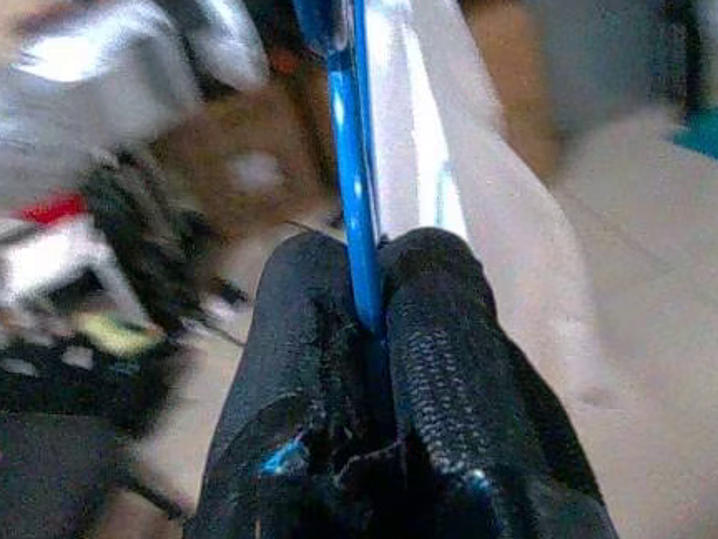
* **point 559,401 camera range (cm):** 7.5
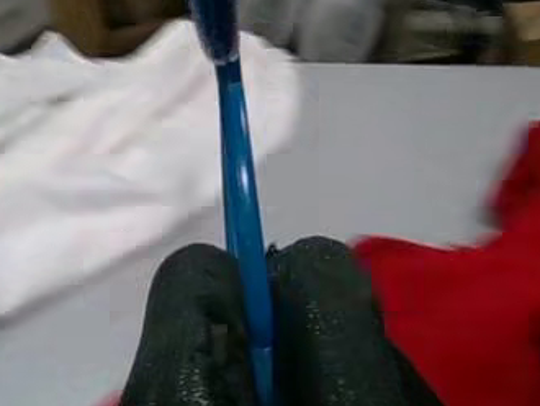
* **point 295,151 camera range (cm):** 50.3
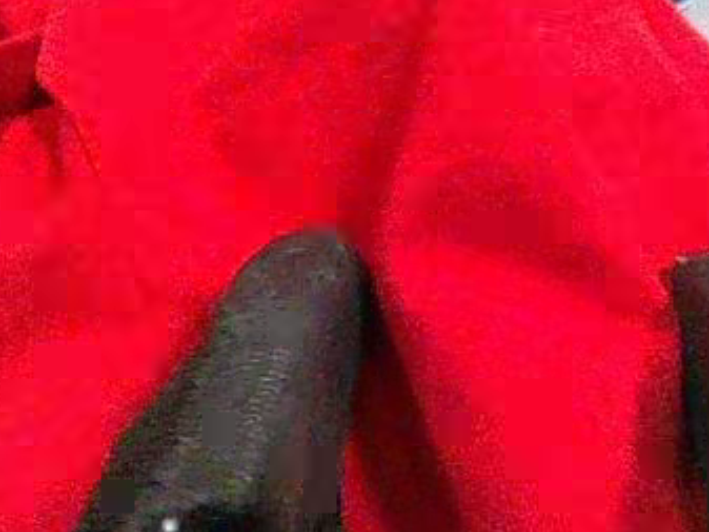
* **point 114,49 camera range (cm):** 12.3
